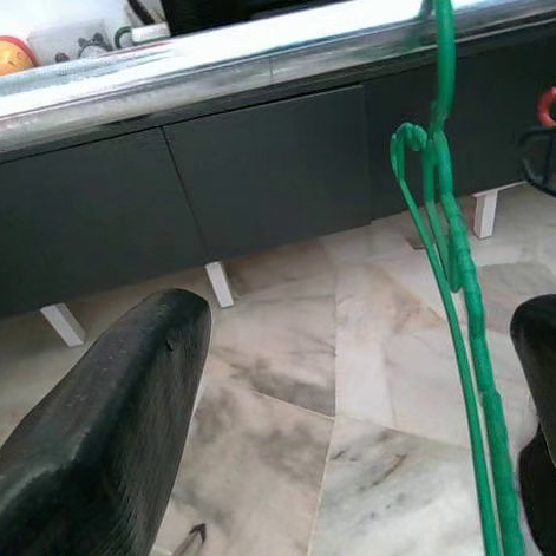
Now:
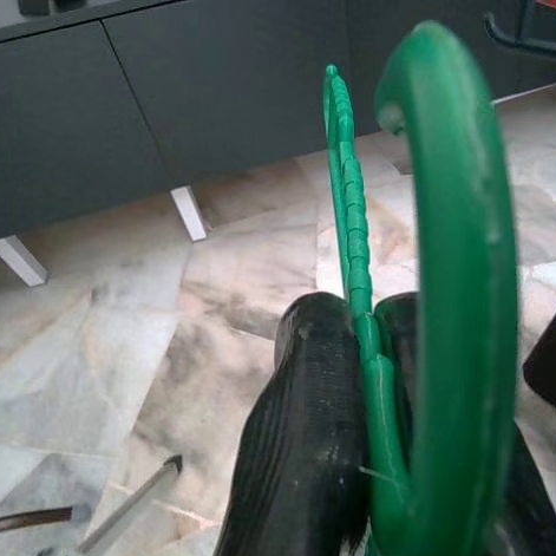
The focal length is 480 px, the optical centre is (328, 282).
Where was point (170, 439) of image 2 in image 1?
[197, 498]
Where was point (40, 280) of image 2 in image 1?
[79, 341]
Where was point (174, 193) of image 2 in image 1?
[208, 266]
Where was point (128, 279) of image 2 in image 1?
hidden
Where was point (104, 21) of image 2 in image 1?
[164, 128]
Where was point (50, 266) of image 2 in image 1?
[88, 328]
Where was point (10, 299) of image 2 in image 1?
[50, 358]
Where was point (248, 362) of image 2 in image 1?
[271, 425]
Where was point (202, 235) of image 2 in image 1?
[230, 303]
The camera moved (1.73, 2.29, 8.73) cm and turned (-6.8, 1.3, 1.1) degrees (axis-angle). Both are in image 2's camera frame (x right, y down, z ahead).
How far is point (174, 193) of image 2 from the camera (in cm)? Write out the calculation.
In image 1: (208, 266)
Lens distortion: small
Corrected for the turn = (208, 266) rotated by (6.8, -1.3, -1.1) degrees = (194, 211)
Disparity in x = 194 − 174 = 20 px
Pixels from centre = 194 − 328 = -134 px
Depth = (focal length × move right − pixels from centre × move ahead) ÷ disparity = (480 × 1.73 − (-134) × 8.73) ÷ 20 = (830.4 − (-1169.82)) ÷ 20 = 2000.22 ÷ 20 = 100.0 cm
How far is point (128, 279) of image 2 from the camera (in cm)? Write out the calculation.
In image 1: hidden, so can't triangulate
Depth by eye ≈ 107.2 cm
